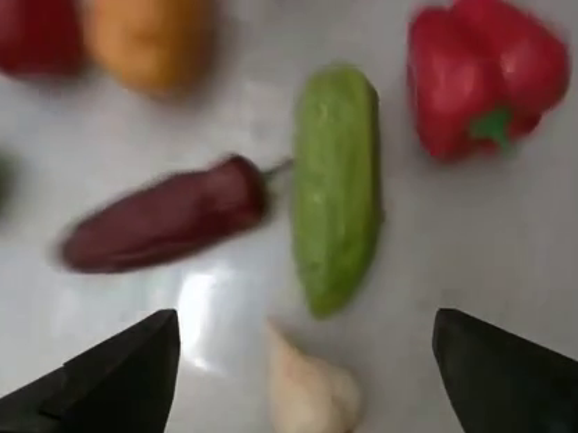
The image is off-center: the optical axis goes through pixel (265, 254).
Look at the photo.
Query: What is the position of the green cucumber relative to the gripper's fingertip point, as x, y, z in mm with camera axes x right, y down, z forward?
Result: 22, -50, 98
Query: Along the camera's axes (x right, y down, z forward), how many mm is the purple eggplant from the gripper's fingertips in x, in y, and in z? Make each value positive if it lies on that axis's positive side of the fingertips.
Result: -60, -38, 114
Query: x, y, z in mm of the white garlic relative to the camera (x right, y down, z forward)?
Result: 21, 65, 208
